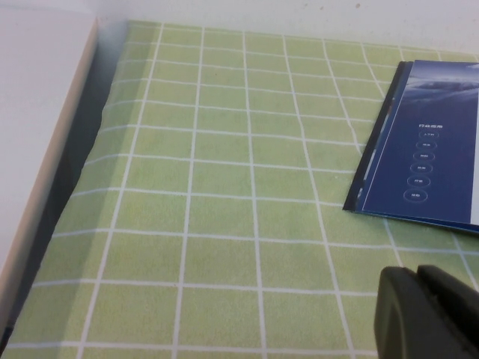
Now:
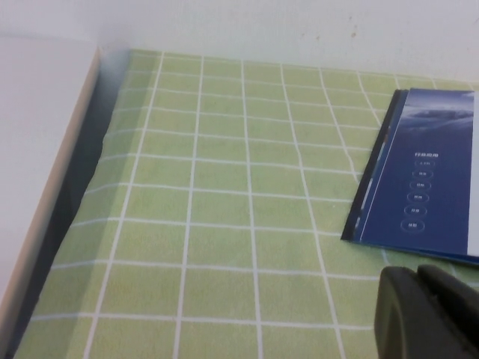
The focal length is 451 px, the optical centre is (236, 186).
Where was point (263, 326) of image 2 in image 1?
[264, 292]
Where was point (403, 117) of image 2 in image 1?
[407, 89]
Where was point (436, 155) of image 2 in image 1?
[440, 127]
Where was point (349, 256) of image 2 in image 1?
[351, 225]
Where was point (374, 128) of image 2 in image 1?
[378, 100]
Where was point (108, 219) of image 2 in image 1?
[109, 189]
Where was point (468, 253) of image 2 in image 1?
[471, 222]
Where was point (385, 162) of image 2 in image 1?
[389, 133]
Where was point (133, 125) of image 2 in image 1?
[133, 96]
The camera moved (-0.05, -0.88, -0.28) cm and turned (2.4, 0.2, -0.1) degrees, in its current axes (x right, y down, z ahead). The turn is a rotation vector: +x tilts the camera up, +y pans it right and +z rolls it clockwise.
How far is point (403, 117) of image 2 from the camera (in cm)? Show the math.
In image 1: (407, 89)
Lens distortion: small
Corrected for the turn = (407, 89) rotated by (-2.4, -0.2, 0.1) degrees = (404, 109)
Disparity in y = 109 - 117 = -8 px, too small to triangulate
Depth by eye: about 50.4 cm
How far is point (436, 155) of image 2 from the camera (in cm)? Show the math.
In image 1: (440, 127)
Lens distortion: small
Corrected for the turn = (440, 127) rotated by (-2.4, -0.2, 0.1) degrees = (437, 147)
Disparity in y = 147 - 155 = -8 px, too small to triangulate
Depth by eye: about 43.1 cm
